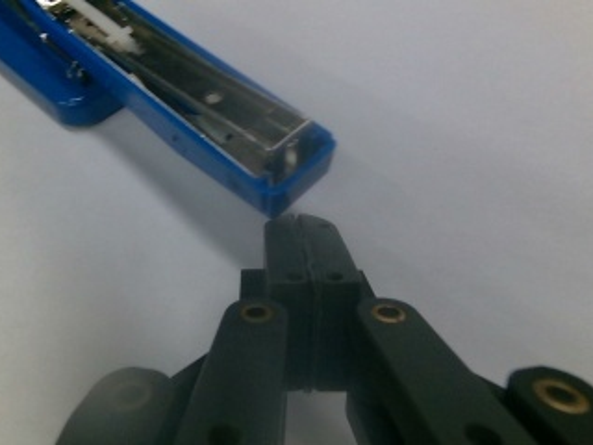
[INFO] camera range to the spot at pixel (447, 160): 6 inches
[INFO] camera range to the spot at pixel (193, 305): 4 inches
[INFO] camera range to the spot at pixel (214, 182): 5 inches
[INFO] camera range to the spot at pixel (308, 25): 7 inches
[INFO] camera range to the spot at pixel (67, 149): 5 inches
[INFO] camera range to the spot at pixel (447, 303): 5 inches
